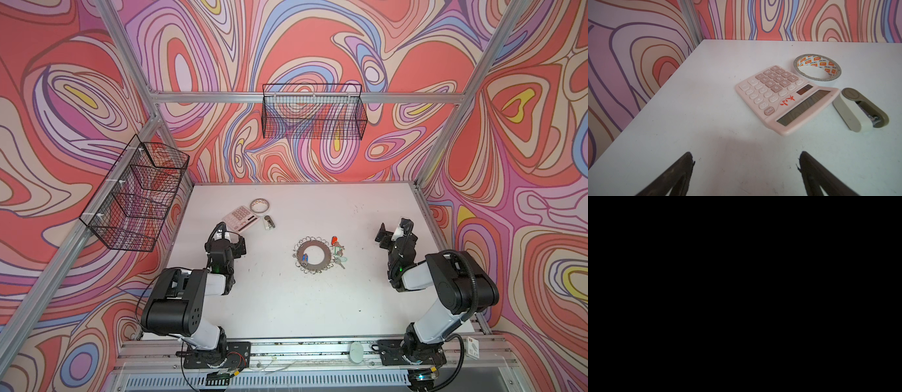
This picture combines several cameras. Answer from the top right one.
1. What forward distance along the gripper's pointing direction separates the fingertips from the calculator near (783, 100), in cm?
About 9.9 centimeters.
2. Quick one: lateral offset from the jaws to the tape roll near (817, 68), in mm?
Close to 171 millimeters to the right.
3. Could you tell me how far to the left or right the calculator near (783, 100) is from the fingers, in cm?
6.5 centimeters to the right or so.
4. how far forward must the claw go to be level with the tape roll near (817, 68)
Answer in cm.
Around 19.4 centimeters to go.
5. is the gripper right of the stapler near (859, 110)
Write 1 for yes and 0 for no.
0
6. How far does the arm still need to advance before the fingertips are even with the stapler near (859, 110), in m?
0.076 meters in the pointing direction.
